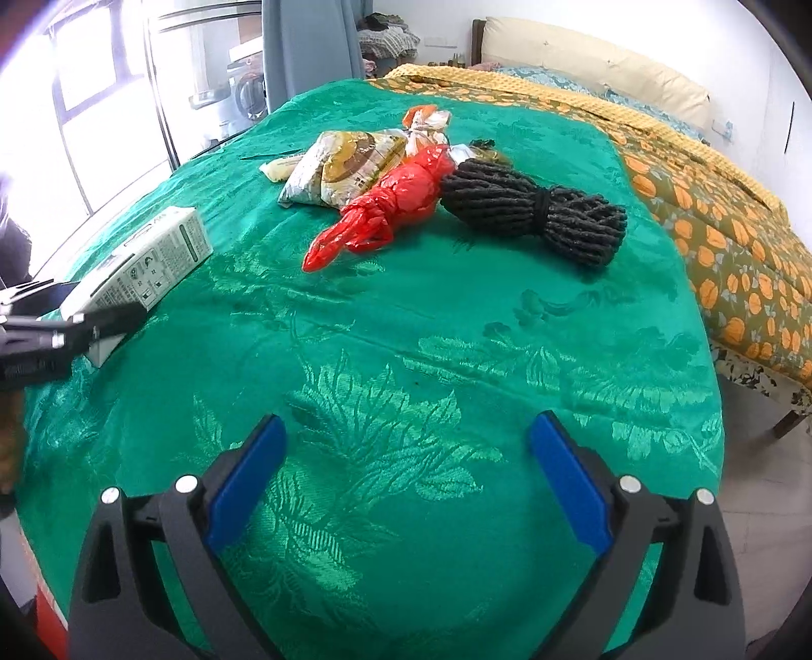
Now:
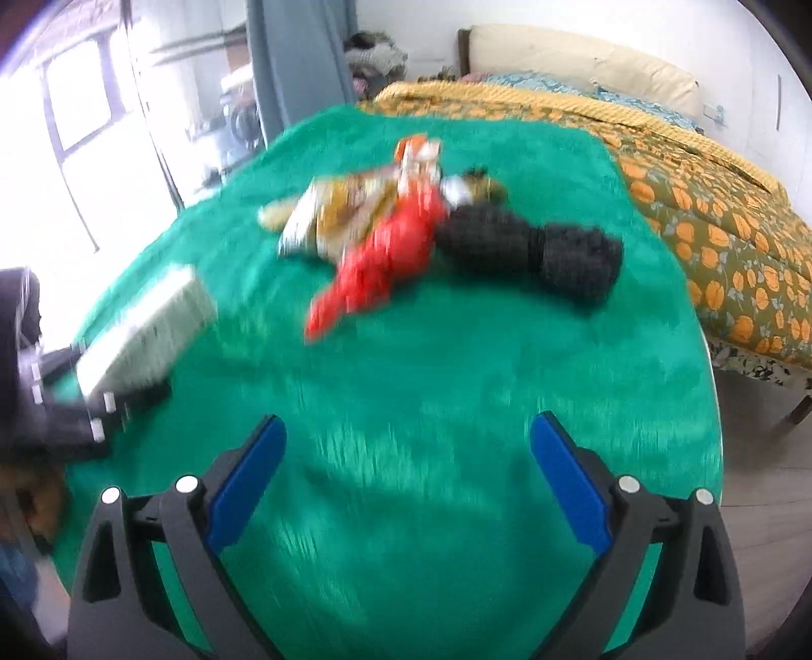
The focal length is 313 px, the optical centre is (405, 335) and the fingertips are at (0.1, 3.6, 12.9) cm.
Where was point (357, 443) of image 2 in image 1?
[352, 381]
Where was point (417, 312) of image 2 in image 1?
[419, 259]
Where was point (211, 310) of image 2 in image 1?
[206, 247]
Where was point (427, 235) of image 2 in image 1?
[433, 188]
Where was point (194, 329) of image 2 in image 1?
[187, 263]
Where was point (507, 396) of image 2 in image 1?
[508, 342]
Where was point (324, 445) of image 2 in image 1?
[317, 382]
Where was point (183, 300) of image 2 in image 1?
[179, 233]
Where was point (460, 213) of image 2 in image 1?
[467, 166]
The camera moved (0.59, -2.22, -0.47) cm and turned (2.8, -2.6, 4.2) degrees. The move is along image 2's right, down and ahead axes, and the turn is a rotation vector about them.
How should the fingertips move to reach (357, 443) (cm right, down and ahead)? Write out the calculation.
Same point in image 1: (352, 381)
Lens distortion: too large to triangulate
Estimated depth ≈ 12.7 cm
Right of the camera ≈ -2.1 cm
Down from the camera ≈ 4.6 cm
Offset = (right, down, depth) - fingertips = (-2.1, 4.6, 12.7) - (0.1, 3.6, 12.9) = (-2.2, 1.0, -0.2) cm
Between the fingers? maybe
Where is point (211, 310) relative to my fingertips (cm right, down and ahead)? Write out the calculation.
Same point in image 1: (206, 247)
Lens distortion: too large to triangulate
Estimated depth ≈ 19.0 cm
Right of the camera ≈ -13.8 cm
Down from the camera ≈ -1.7 cm
Offset = (right, down, depth) - fingertips = (-13.8, -1.7, 19.0) - (0.1, 3.6, 12.9) = (-13.9, -5.3, 6.1) cm
Between the fingers? no
